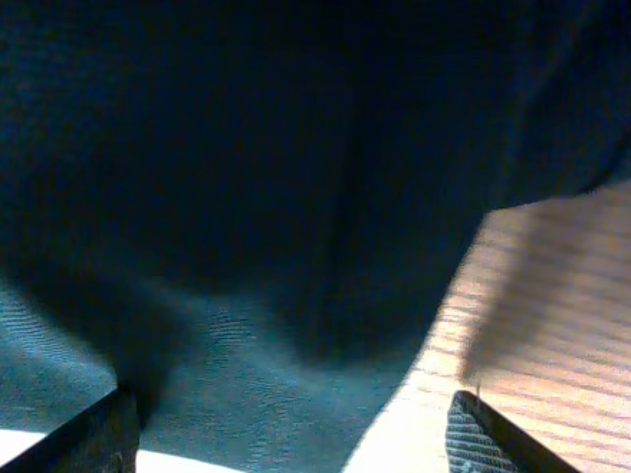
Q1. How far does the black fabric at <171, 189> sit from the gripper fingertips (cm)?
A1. approx 5.3 cm

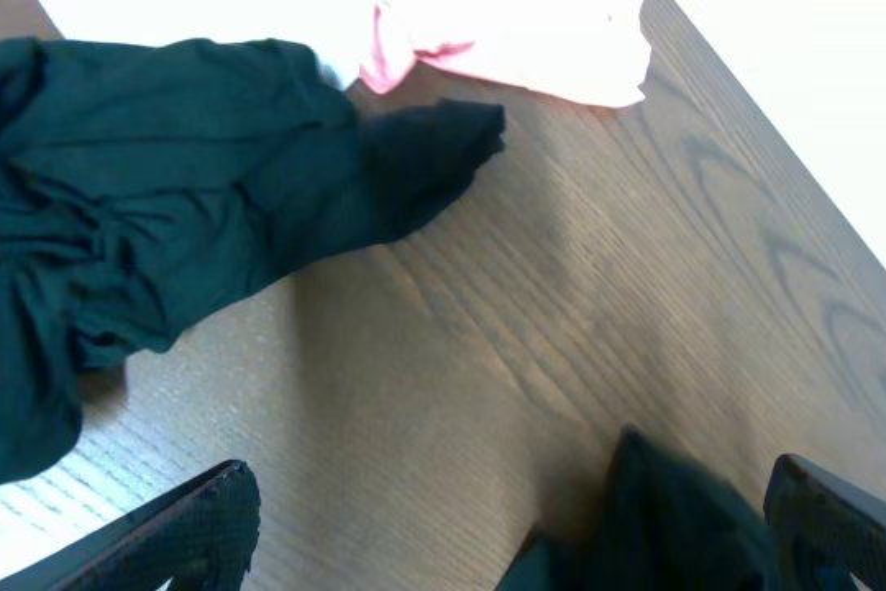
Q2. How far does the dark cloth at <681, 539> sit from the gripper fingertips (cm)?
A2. approx 26.0 cm

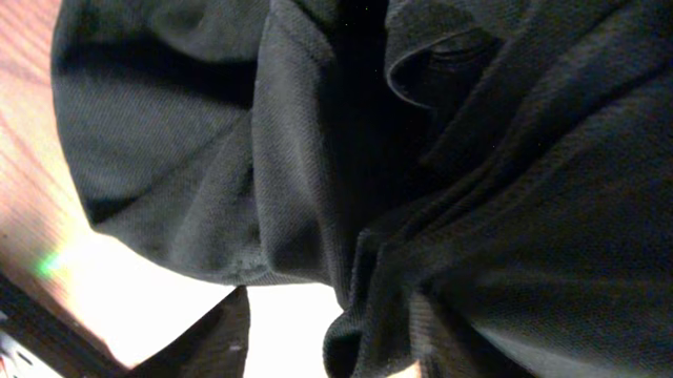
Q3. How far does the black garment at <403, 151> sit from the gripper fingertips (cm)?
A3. approx 5.0 cm

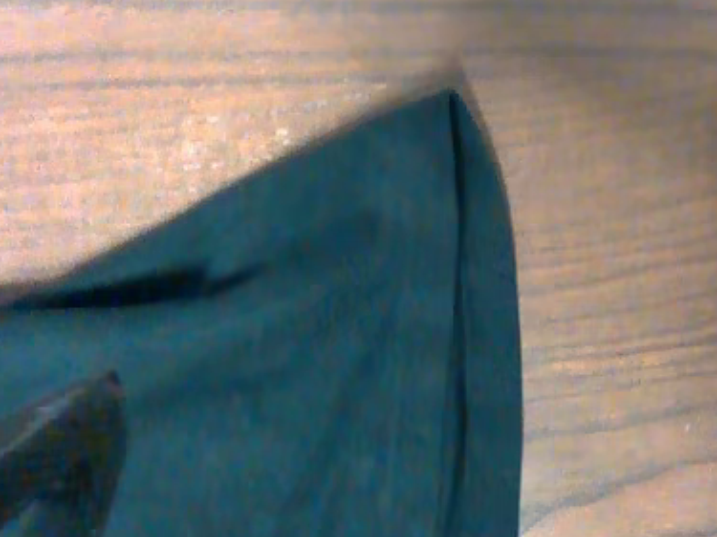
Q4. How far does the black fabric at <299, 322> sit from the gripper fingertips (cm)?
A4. approx 14.1 cm

